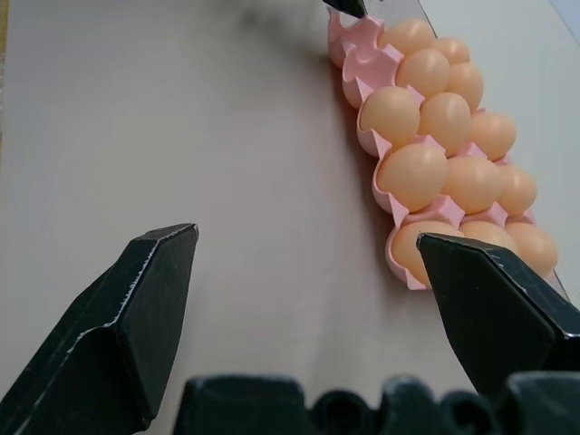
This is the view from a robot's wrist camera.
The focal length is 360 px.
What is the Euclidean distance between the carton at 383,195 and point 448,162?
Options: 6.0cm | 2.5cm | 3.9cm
6.0cm
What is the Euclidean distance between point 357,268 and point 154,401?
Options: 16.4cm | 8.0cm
16.4cm
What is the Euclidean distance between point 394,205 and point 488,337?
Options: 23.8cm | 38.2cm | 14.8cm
14.8cm
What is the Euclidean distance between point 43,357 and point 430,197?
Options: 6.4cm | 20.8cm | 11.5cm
20.8cm
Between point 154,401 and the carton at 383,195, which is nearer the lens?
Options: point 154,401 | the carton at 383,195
point 154,401
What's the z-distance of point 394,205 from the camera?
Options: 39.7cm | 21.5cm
21.5cm
